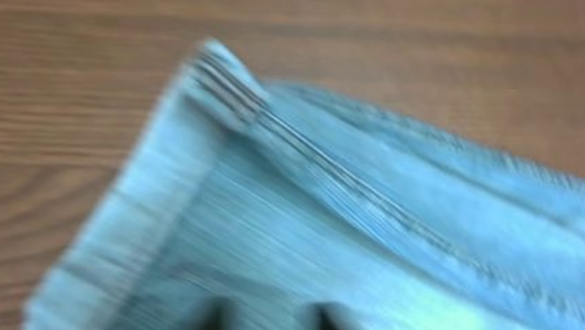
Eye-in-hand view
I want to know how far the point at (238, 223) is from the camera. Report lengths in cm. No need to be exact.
~24 centimeters

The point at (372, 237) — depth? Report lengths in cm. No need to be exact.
~25 centimeters

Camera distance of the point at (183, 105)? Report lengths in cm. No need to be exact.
~25 centimeters

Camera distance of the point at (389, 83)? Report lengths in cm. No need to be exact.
~27 centimeters

